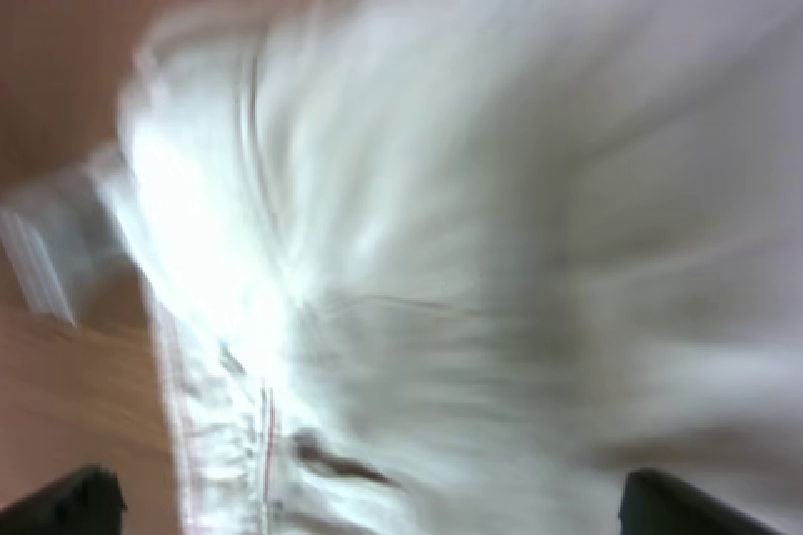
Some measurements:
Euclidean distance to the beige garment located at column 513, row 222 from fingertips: 131 millimetres.
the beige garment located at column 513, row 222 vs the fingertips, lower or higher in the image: Higher.
